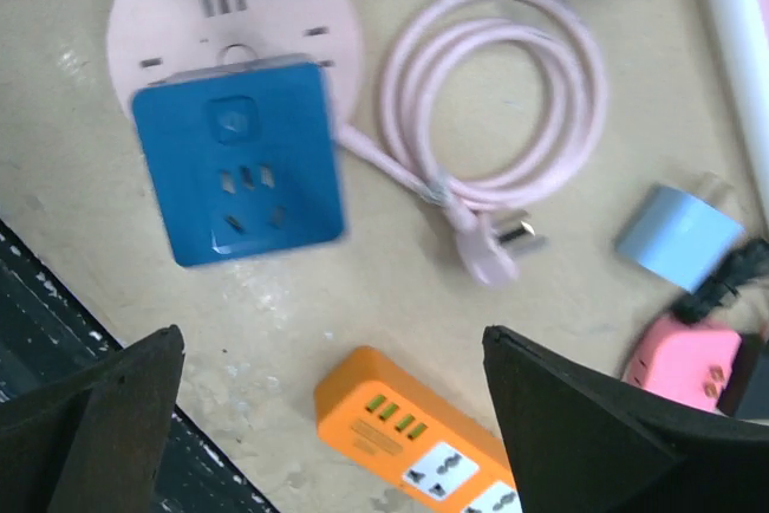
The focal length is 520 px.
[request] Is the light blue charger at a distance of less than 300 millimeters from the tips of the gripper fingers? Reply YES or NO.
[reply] YES
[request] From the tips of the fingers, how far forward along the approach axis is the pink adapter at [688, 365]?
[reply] around 68 millimeters
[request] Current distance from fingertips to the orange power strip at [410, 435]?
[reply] around 162 millimeters
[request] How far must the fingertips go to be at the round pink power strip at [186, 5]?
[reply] around 133 millimeters
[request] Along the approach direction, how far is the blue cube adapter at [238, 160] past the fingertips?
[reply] around 41 millimeters
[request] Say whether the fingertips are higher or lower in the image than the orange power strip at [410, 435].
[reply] higher
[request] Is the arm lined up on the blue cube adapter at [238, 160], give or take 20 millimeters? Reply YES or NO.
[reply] NO
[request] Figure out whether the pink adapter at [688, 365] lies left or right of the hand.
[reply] right
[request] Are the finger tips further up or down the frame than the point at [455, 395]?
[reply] up
